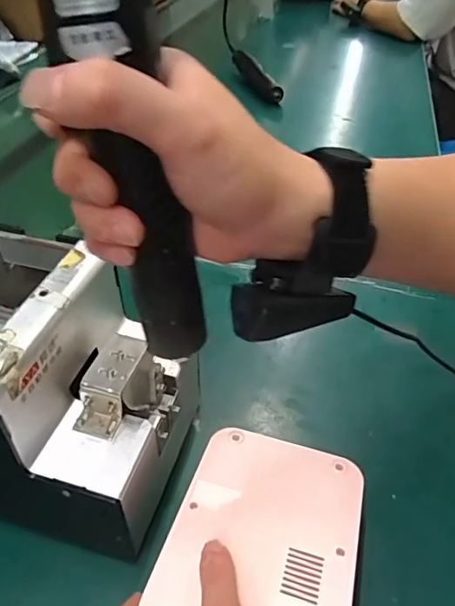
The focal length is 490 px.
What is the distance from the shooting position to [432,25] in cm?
111.4

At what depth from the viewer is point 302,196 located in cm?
21.4

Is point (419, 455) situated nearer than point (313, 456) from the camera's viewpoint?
No

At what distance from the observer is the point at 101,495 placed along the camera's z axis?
268 mm

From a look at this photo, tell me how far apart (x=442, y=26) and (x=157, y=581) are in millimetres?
1302

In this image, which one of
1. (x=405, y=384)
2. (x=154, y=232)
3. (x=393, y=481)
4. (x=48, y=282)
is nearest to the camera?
(x=154, y=232)

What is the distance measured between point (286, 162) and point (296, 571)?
0.673ft

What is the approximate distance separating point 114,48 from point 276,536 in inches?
9.83

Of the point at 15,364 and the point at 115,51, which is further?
the point at 15,364

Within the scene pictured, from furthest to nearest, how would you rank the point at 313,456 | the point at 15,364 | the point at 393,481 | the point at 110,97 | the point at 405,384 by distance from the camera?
the point at 405,384, the point at 393,481, the point at 313,456, the point at 15,364, the point at 110,97

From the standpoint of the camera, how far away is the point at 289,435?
0.38 meters

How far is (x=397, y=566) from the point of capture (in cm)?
31.0

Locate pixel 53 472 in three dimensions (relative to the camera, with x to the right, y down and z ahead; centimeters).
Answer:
(-9.4, 9.1, 27.6)

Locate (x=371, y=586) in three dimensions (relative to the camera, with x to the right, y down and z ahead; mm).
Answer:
(86, 168, 304)

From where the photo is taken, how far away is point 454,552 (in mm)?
312

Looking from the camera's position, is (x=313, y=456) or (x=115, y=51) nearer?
(x=115, y=51)

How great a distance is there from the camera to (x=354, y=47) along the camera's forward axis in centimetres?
124.3

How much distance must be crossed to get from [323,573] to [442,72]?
1424 millimetres

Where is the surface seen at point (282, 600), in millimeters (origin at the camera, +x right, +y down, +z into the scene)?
(27, 144, 250)

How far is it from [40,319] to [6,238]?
9.3 centimetres

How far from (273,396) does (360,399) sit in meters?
0.07

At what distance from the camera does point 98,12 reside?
0.16 meters

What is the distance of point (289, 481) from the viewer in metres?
0.30
